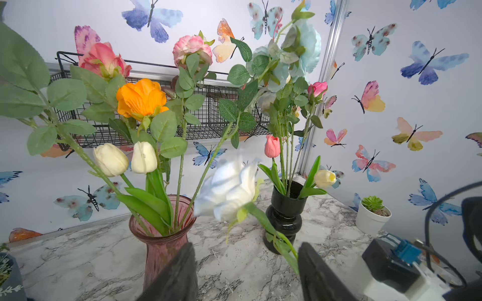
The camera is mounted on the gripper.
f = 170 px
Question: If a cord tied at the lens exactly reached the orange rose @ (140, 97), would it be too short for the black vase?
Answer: yes

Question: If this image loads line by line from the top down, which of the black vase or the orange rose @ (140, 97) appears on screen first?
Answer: the orange rose

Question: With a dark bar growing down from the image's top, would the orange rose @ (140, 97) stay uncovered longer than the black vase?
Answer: no

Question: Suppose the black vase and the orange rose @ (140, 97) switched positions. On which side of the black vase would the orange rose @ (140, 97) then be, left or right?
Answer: right

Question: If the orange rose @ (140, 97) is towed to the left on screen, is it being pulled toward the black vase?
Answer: no

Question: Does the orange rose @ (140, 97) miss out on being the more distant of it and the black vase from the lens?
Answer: yes

